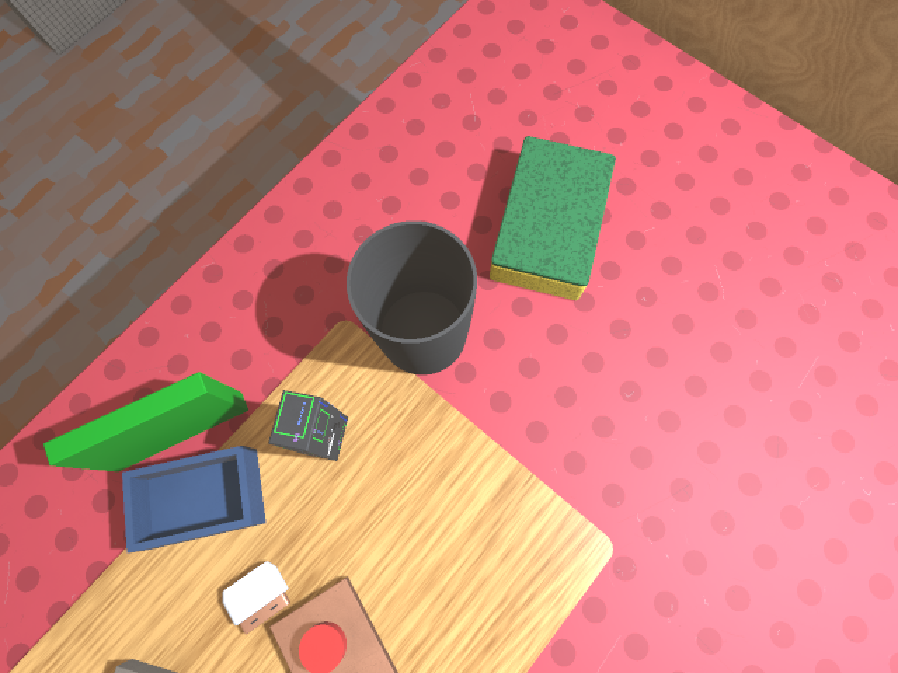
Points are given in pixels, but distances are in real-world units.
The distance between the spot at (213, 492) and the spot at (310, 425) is 12.3 cm.
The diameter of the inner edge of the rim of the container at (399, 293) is 7.1 cm.
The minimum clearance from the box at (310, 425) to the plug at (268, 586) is 7.3 cm.
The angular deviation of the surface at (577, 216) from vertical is 90°.
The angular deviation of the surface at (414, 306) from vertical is 90°.
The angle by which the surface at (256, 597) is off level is 1°.
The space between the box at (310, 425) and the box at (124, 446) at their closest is 5.0 cm.
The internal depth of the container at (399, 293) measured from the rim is 10.2 cm.
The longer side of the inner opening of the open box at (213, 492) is 7.1 cm.
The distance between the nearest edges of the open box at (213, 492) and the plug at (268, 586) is 2.5 cm.
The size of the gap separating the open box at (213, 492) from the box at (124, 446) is 1.0 cm.
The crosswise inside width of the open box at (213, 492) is 4.2 cm.
